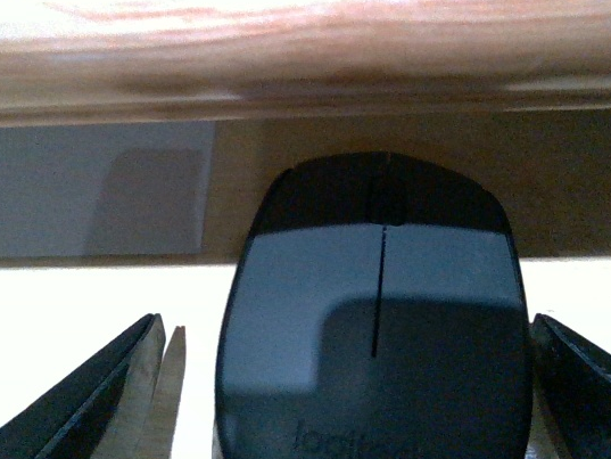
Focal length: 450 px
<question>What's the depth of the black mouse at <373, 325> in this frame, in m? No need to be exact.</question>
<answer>Depth: 0.08 metres.</answer>
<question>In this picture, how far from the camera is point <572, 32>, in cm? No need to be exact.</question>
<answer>Estimated at 5 centimetres.</answer>
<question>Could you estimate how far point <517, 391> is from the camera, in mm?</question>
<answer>Somewhere near 80 millimetres.</answer>
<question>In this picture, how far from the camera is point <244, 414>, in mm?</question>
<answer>Its depth is about 79 millimetres.</answer>
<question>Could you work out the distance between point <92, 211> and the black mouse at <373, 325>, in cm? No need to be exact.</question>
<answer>Best guess: 9 centimetres.</answer>
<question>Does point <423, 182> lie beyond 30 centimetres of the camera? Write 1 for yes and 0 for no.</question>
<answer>0</answer>
